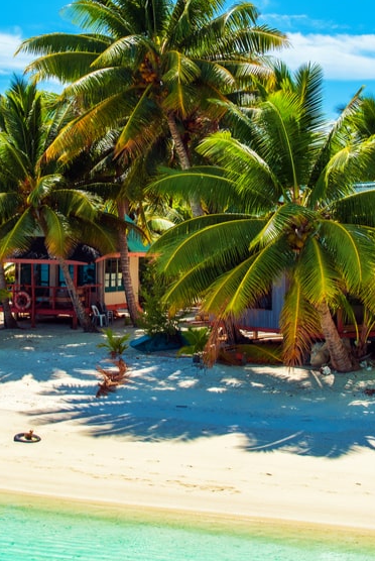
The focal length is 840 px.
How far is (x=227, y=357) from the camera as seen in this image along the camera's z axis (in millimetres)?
18481

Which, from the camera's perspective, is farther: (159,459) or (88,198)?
(88,198)

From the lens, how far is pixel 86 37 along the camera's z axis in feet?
65.4

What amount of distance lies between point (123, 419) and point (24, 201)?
28.3ft

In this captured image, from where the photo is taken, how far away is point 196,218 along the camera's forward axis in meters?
15.6

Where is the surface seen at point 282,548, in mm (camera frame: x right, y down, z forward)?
(1045, 2961, 10027)

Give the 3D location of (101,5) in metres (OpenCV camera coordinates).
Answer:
(-2.08, -6.69, 19.88)

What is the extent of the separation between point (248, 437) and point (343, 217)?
4.63 meters

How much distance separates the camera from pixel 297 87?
16.5 metres

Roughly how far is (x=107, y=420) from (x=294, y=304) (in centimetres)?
373

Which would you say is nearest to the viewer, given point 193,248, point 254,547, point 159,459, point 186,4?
point 254,547

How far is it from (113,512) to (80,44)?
1260cm

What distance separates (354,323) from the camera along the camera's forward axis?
17408 mm

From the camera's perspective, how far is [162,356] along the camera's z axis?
63.2 ft

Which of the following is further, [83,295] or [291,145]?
[83,295]

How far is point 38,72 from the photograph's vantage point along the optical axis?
67.1 feet

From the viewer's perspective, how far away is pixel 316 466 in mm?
12224

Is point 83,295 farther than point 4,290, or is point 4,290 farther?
point 83,295

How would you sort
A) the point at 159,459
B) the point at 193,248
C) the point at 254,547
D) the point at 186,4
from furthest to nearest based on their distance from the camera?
the point at 186,4 > the point at 193,248 > the point at 159,459 > the point at 254,547

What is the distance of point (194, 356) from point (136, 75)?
6.60 meters

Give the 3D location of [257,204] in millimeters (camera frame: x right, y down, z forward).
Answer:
(1325, -1452, 16095)

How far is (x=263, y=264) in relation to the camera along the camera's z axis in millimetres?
14956

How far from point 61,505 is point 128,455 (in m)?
1.82
